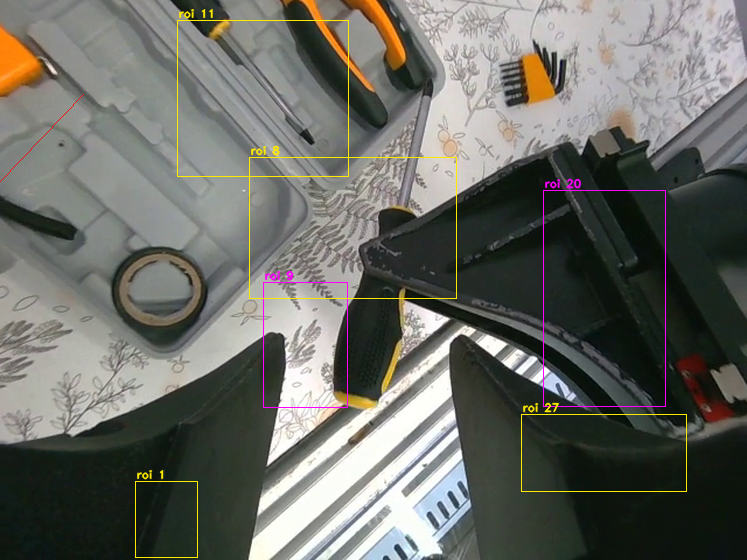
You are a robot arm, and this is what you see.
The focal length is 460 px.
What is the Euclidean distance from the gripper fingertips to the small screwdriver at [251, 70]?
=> about 178 millimeters
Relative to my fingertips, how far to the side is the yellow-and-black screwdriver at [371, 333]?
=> 2 millimeters to the right
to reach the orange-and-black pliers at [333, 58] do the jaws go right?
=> no
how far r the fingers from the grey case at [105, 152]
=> about 166 millimeters
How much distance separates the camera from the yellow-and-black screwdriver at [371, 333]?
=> about 172 millimeters
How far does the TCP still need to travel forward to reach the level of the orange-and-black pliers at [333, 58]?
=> about 183 millimeters
